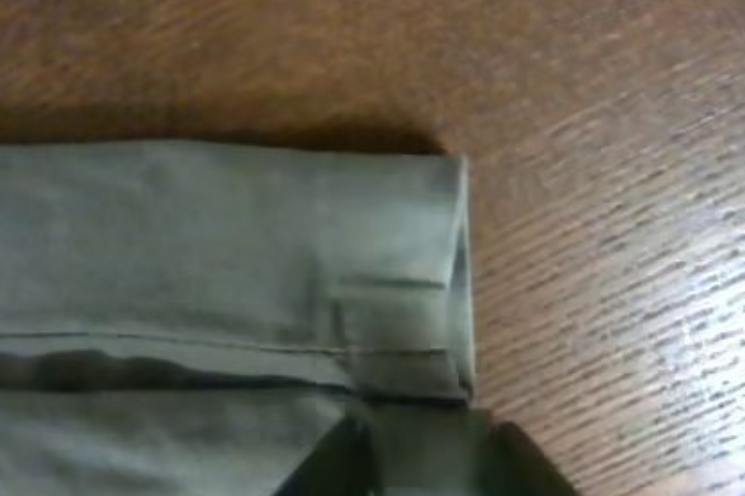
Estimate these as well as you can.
How far sideways must you move the gripper to be aligned with the shorts @ x=128, y=256? A rough figure will do.
2 inches to the left

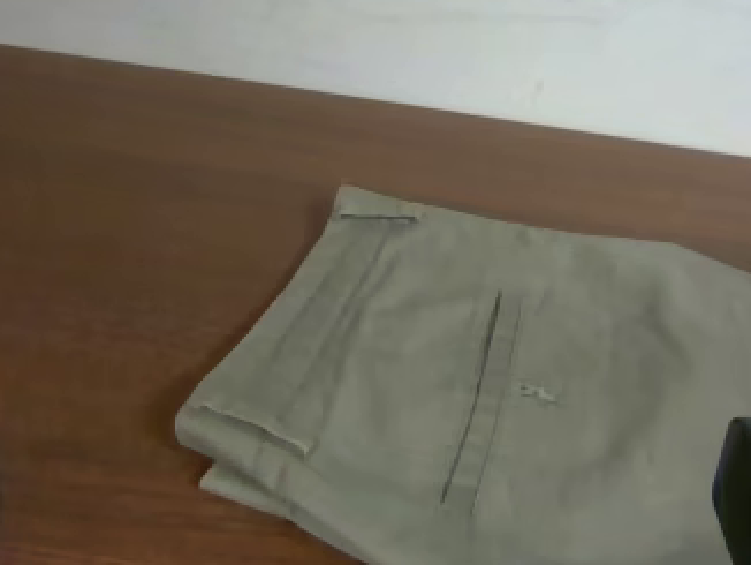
How far sideways must you move the gripper to be aligned with the shorts @ x=613, y=404? A rough figure will do.
5 inches to the right

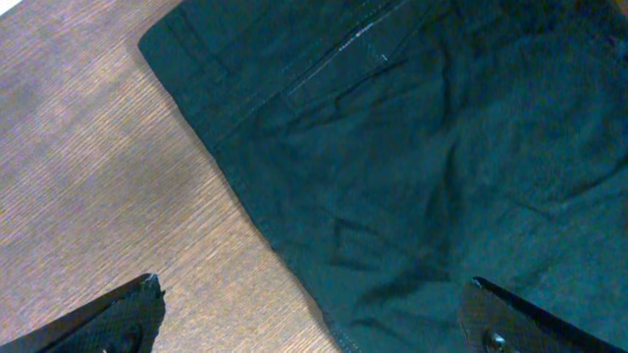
How far sideways must you move the gripper to be aligned with the black garment @ x=422, y=147? A rough figure will do.
3 inches to the right

